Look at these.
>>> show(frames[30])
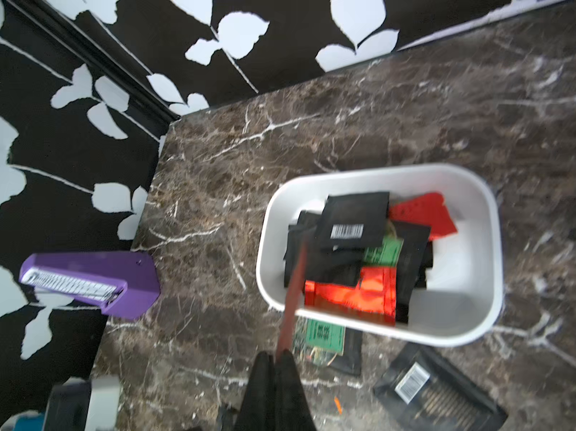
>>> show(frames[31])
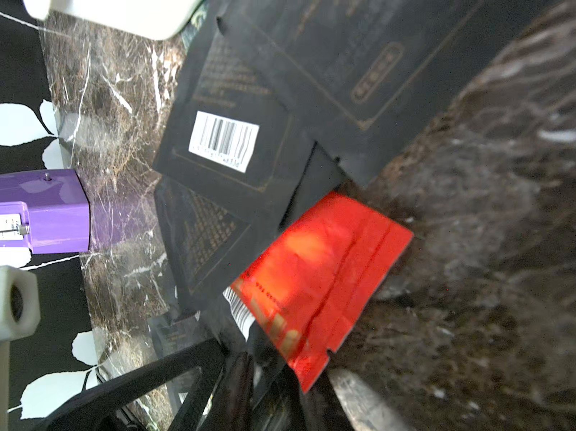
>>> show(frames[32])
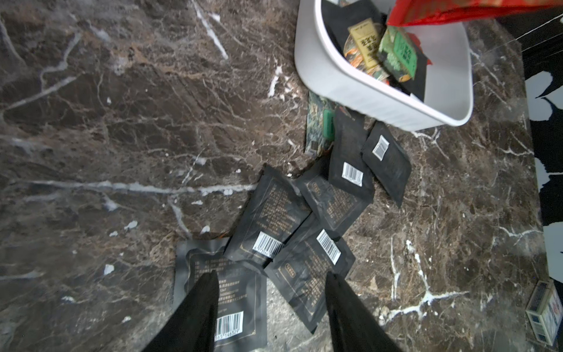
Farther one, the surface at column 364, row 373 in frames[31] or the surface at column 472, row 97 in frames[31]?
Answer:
the surface at column 364, row 373 in frames[31]
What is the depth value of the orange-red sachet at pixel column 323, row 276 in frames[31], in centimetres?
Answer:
8.1 centimetres
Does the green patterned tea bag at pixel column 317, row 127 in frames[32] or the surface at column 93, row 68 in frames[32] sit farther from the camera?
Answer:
the green patterned tea bag at pixel column 317, row 127 in frames[32]
